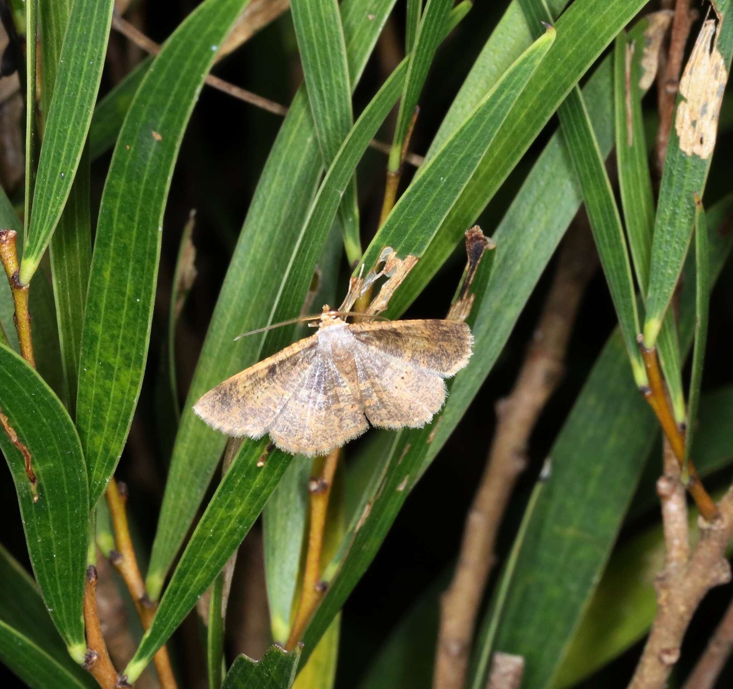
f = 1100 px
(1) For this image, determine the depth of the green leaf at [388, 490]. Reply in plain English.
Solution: In this image, the depth of the green leaf at [388, 490] is roughly 4.6 inches.
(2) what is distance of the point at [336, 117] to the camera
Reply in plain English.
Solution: From the look of it, the point at [336, 117] is 4.3 inches from the camera.
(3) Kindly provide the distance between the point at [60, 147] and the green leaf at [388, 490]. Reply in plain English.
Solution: From the point at [60, 147] to the green leaf at [388, 490] it is 1.9 inches.
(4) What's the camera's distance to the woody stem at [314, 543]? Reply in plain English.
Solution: The woody stem at [314, 543] sits 4.8 inches from the camera.
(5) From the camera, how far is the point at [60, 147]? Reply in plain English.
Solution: The scene depth at the point at [60, 147] is 3.9 inches.
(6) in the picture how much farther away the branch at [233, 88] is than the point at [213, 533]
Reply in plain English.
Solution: The additional distance from the camera to the branch at [233, 88], beyond the point at [213, 533], is 1.0 inches.
